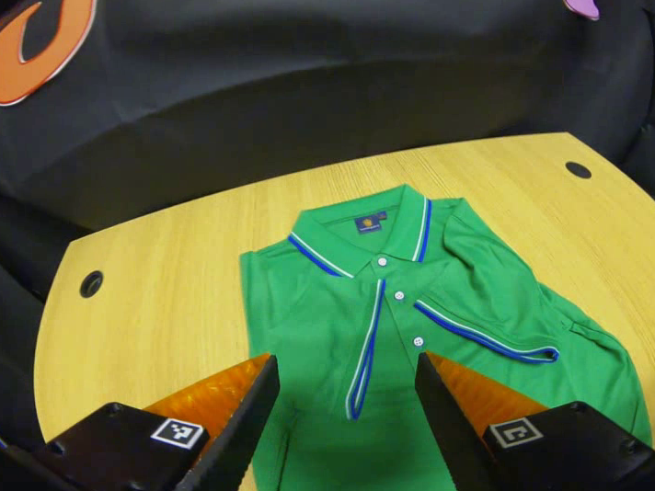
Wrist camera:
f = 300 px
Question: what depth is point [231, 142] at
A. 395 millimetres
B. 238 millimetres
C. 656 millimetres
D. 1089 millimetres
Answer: A

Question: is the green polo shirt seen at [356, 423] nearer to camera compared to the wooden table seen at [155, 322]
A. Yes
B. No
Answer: A

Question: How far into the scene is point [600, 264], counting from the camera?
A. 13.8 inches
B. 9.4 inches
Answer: B

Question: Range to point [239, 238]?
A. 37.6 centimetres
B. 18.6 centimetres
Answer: A

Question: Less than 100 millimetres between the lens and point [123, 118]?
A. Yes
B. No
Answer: B

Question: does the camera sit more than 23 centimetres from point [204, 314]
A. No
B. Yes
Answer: B

